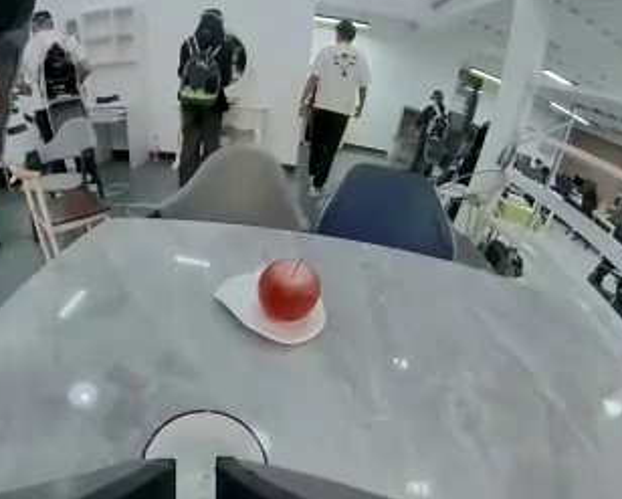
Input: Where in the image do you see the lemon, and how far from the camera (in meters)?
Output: not in the image
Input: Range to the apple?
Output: 0.376 meters
